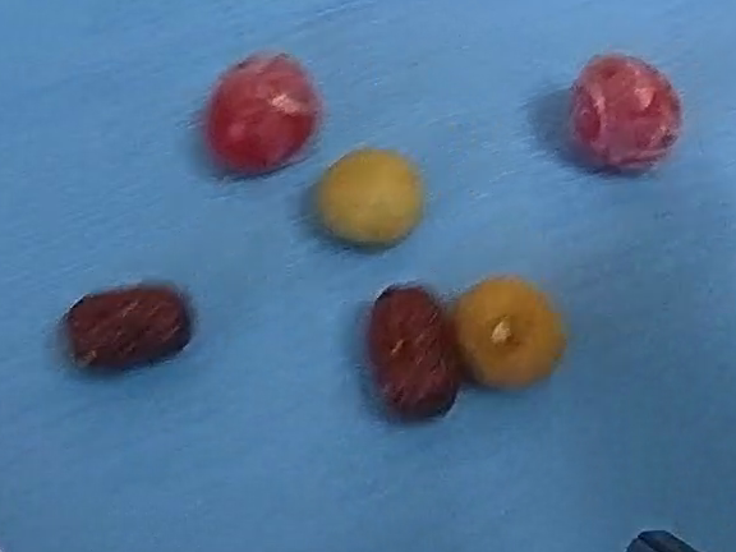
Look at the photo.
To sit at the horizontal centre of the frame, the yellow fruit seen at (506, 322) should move left.
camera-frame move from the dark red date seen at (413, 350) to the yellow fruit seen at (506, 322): 0.021 meters right, 0.007 meters up and 0.006 meters back
